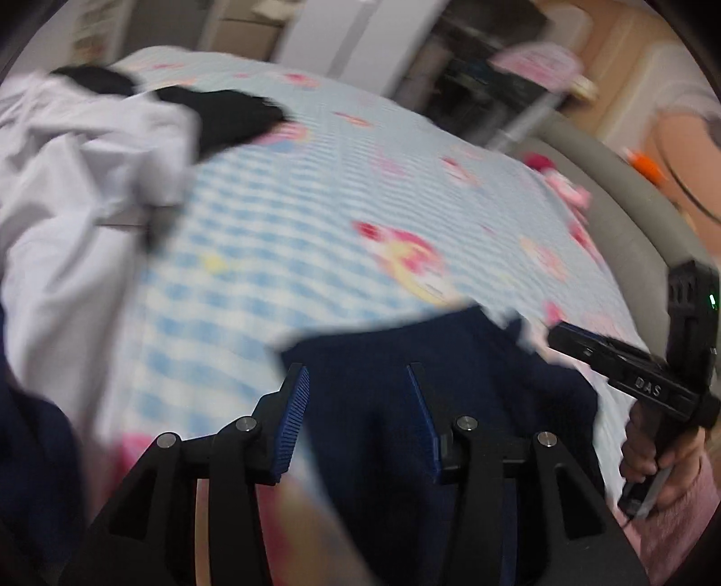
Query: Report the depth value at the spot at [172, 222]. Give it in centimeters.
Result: about 19.2cm
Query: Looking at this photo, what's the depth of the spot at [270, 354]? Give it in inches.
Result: about 6.2in
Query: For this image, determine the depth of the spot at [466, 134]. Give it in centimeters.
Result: about 177.5cm
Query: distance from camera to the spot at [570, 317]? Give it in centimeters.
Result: about 45.1cm
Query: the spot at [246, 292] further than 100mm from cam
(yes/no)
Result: yes
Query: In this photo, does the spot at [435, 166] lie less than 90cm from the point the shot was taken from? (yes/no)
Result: yes
